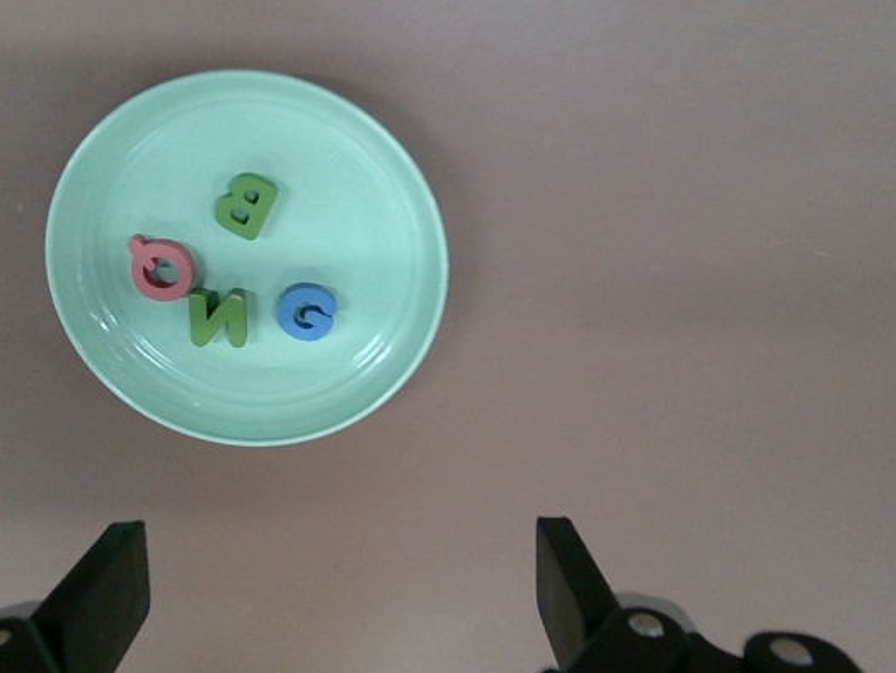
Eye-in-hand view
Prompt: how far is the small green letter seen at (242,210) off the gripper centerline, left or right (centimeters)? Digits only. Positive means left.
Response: 6.1

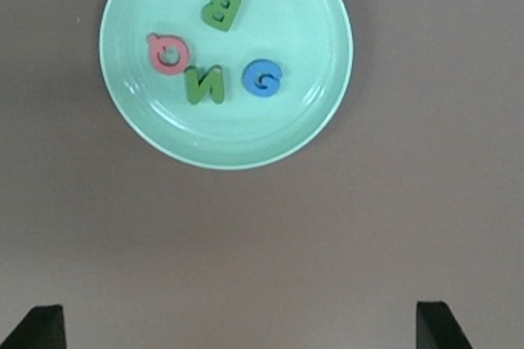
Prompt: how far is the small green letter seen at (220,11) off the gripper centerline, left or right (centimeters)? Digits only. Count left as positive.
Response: 3.4

